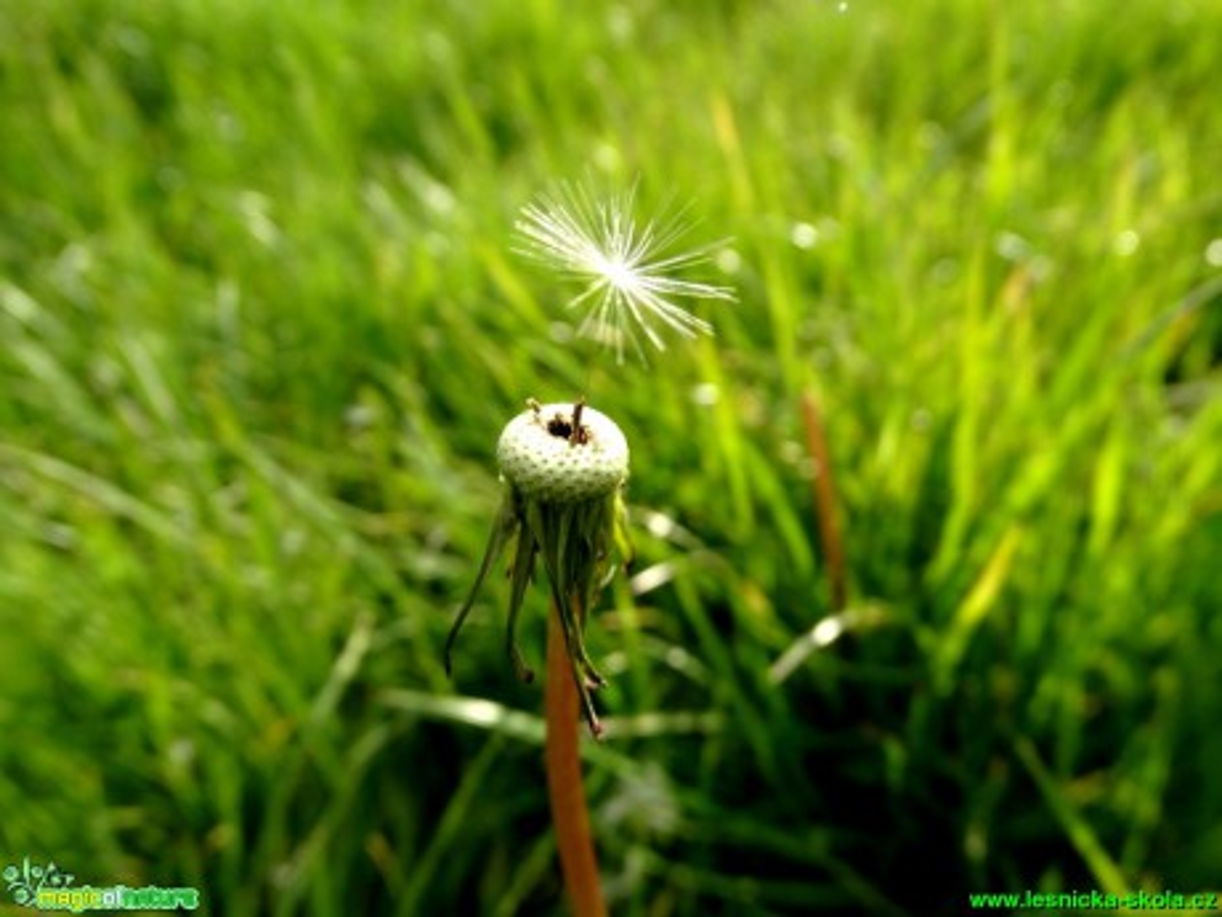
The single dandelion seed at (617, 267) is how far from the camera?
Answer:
15.0 cm.
